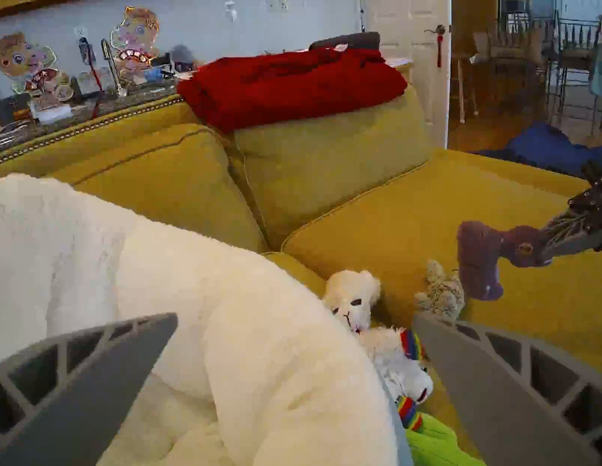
[INFO] nearer item, point 209,51 vs point 470,57: Point 209,51
[INFO] nearer item, point 79,120 vs point 285,236: Point 285,236
[INFO] nearer item, point 58,356 vs point 55,118: Point 58,356
[INFO] point-to-point distance point 470,57–point 285,236: 316.9 centimeters
[INFO] depth reading for point 51,388: 7.3 centimeters
[INFO] distance from point 79,120 to point 55,118: 15.9 centimeters
[INFO] point 51,388 distance from point 58,356: 0.8 centimeters
